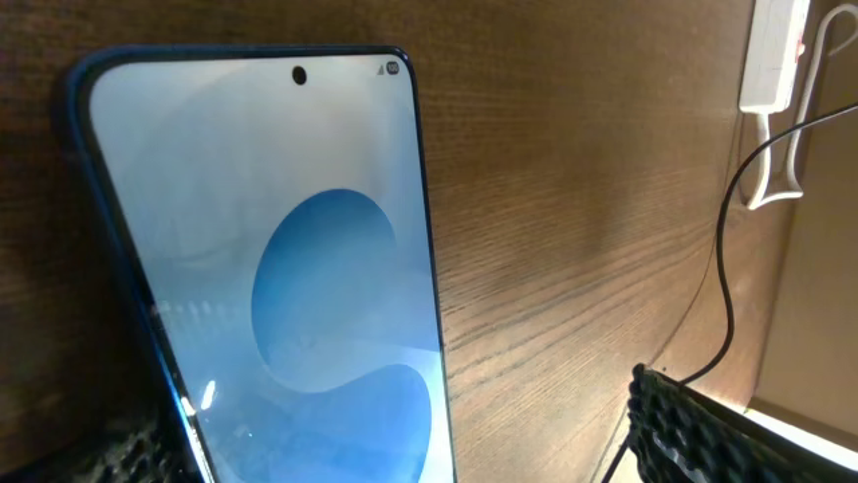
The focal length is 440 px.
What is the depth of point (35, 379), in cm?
7.6
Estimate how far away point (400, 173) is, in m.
0.111
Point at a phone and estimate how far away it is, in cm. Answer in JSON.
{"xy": [246, 149], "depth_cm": 8.3}
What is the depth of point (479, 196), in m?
0.149
